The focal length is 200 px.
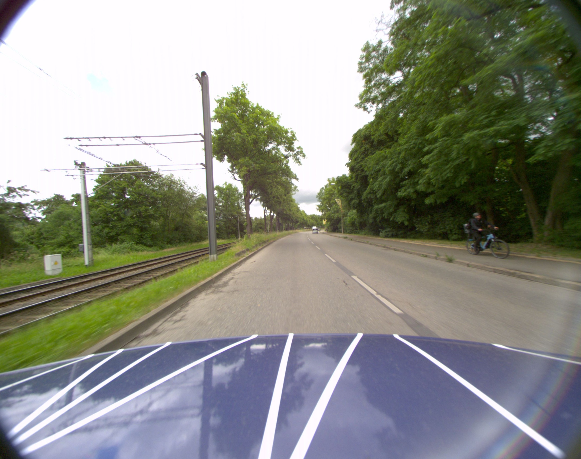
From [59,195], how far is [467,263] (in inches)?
1459

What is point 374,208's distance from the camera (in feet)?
79.1

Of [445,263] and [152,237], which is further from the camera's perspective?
[152,237]

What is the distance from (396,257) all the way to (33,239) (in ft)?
113

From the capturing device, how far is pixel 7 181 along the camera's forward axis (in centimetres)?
1345

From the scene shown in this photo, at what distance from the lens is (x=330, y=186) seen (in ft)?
184

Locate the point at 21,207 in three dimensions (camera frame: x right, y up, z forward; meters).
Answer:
(-17.31, 1.53, 13.09)

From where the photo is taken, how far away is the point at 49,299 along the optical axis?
26.6 ft

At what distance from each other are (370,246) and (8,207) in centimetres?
2602

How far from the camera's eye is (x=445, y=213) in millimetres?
16814

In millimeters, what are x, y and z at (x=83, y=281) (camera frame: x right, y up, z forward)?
(-11752, -2792, 11543)

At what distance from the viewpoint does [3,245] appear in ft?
45.0

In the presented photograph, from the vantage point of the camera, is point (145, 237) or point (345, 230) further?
point (345, 230)

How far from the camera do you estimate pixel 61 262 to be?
12501mm

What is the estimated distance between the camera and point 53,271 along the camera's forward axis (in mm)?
12037

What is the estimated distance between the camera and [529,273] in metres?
6.24

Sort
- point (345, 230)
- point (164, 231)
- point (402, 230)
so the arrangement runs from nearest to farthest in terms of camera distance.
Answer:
point (402, 230) < point (164, 231) < point (345, 230)

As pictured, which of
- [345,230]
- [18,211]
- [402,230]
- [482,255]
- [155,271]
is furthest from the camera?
[345,230]

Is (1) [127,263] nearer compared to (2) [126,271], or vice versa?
(2) [126,271]

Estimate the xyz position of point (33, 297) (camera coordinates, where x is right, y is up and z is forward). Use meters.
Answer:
(-10.93, -2.78, 8.66)

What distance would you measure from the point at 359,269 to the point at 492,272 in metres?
4.13

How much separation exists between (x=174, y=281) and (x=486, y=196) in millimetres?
15368

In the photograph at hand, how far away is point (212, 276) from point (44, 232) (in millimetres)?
23966
